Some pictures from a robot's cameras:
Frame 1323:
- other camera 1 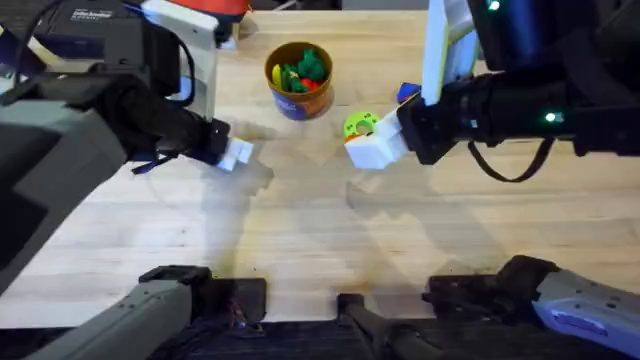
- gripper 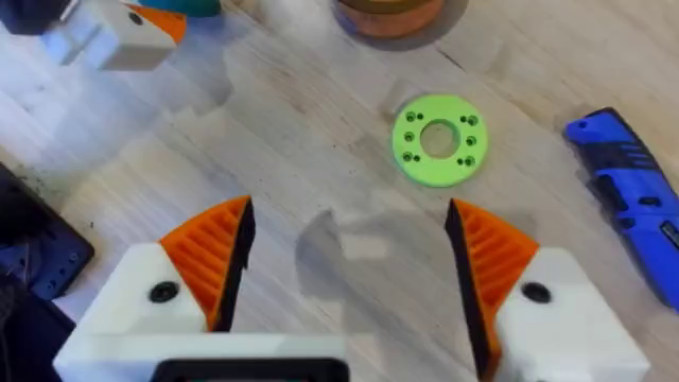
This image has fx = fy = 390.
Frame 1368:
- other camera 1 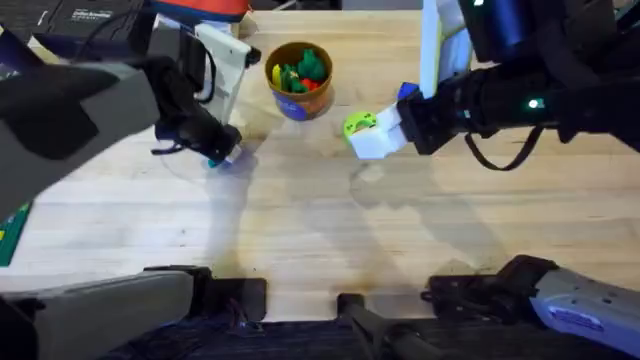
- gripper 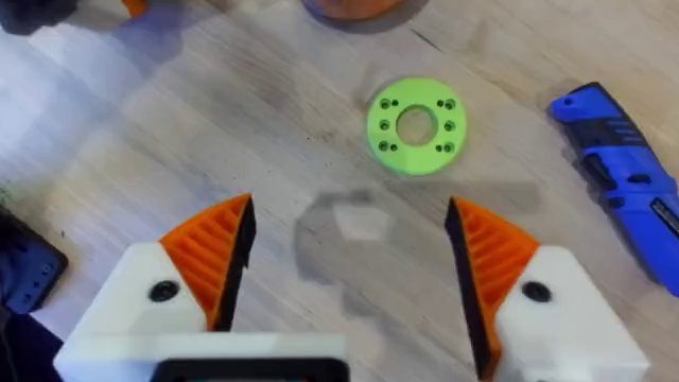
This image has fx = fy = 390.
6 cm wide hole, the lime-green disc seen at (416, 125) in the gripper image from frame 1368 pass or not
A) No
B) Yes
A
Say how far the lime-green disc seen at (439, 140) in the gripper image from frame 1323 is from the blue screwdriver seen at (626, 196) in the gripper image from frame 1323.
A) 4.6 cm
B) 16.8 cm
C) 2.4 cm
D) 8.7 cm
B
